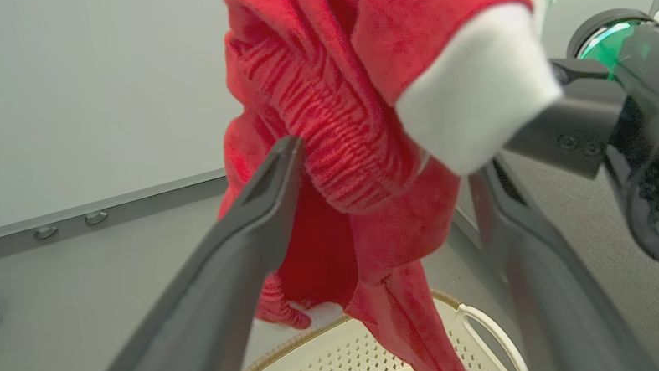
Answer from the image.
[request] Say the depth of the spot at pixel (86, 38). Measure in centimetres.
[reply] Around 63.1 centimetres
[request] Between the spot at pixel (448, 95) and the spot at pixel (142, 47), what's the distance, in centimetres?
[reply] Around 70.9 centimetres
[request] depth of the spot at pixel (142, 47)
Measure in centimetres.
[reply] Around 66.9 centimetres
[request] I want to know how far the spot at pixel (396, 215) is from the camera. Measure in centimetres.
[reply] Around 13.2 centimetres
[request] is the spot at pixel (485, 192) behind the spot at pixel (15, 364) depth-wise
Yes or no?
[reply] No
[request] If you measured straight from the spot at pixel (483, 185) to the spot at pixel (485, 192) with a ruler, what would you get, in centimetres?
[reply] Around 0.2 centimetres
[request] What's the as-the-crow-flies distance from the spot at pixel (86, 38) to the spot at pixel (15, 364), in centimetres?
[reply] Around 48.9 centimetres
